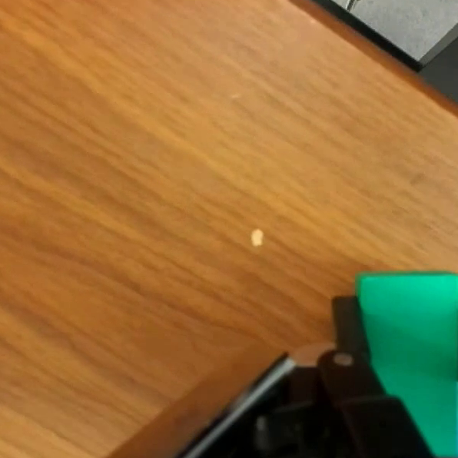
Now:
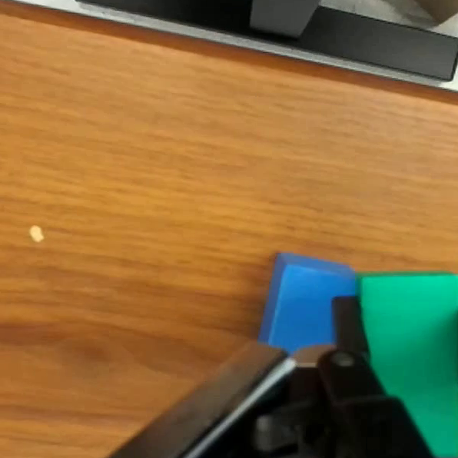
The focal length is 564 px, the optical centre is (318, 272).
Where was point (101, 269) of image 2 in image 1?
[299, 295]
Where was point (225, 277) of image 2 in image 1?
hidden
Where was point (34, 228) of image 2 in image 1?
[257, 232]
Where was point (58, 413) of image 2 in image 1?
hidden
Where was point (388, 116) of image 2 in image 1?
out of view
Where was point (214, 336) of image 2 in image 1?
hidden
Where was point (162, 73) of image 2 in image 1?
[444, 140]
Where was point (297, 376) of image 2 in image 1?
on the gripper
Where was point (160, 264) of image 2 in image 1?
hidden
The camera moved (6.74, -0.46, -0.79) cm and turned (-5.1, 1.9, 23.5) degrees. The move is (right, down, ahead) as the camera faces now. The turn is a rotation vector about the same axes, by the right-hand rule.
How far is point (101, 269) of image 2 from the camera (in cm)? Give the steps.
Match in image 1: (299, 295)
Lens distortion: small
Corrected for the turn = (299, 295) rotated by (5.1, -1.9, -23.5) degrees = (281, 256)
Parallax in x = 281 - 101 = 180 px
Pixels from centre = 281 - 318 = -37 px
Depth = (focal length * move right - pixels from centre * move ahead) / parallax = (564 * 6.74 - (-37) * (-0.79)) / 180 = (3801.36 - 29.23) / 180 = 3772.13 / 180 = 21.0 cm
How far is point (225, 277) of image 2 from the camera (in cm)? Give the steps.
Match in image 1: hidden, so can't triangulate
Estimated depth: about 21.7 cm
